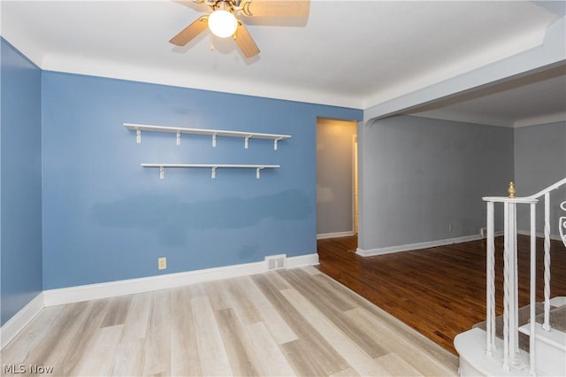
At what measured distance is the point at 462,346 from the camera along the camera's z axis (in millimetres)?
1604

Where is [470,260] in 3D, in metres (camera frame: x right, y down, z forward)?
(2.86, 1.10, 3.92)

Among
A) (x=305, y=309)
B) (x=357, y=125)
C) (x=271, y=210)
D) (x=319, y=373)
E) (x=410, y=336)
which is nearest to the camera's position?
(x=319, y=373)

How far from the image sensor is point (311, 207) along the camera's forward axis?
12.2ft

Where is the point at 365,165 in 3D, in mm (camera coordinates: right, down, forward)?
(1324, -361, 4129)

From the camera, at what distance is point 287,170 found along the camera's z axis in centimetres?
357

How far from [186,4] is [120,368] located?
2479 mm

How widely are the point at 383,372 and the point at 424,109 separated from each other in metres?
4.00

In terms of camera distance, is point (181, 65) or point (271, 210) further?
point (271, 210)

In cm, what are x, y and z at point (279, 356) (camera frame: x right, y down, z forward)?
(-3, 118, 181)

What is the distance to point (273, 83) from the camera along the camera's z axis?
3340 millimetres

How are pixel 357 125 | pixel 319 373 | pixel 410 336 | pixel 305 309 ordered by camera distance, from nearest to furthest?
pixel 319 373
pixel 410 336
pixel 305 309
pixel 357 125

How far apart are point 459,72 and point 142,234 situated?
3860 mm

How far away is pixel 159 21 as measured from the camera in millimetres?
2045

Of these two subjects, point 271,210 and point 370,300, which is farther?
point 271,210

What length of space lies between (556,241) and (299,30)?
634cm

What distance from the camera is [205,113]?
3.13m

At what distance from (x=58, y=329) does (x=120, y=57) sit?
100 inches

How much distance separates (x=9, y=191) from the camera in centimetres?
206

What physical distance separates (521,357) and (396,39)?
2476 mm

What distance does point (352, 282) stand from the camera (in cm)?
309

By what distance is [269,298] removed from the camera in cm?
267

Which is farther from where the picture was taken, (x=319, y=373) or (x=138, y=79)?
(x=138, y=79)
